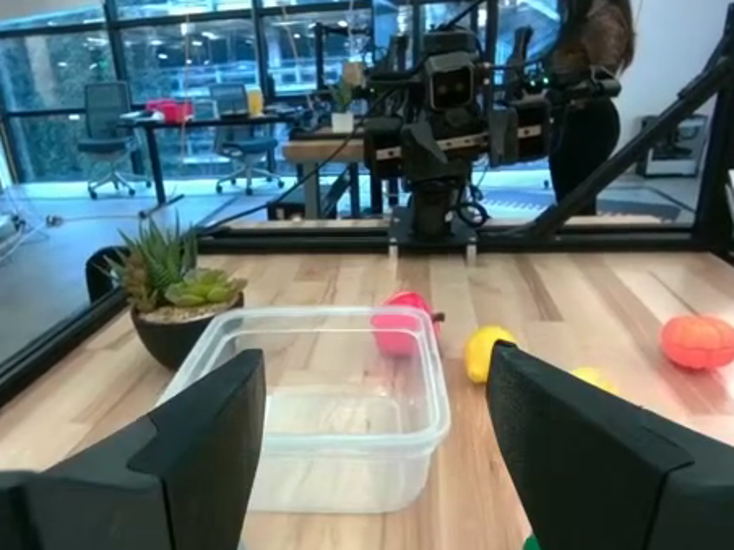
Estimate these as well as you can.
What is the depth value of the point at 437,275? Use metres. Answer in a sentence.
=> The point at 437,275 appears at a camera distance of 0.682 m.
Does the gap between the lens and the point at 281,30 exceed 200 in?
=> No.
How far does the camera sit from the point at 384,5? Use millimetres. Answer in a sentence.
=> From where the picture was taken, the point at 384,5 is about 3391 mm away.
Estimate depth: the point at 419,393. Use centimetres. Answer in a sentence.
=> Relative to the camera, the point at 419,393 sits at a depth of 37.5 cm.
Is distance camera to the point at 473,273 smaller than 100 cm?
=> Yes.
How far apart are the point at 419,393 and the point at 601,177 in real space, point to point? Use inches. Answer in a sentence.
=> Measured point to point, the point at 419,393 and the point at 601,177 are 19.2 in apart.
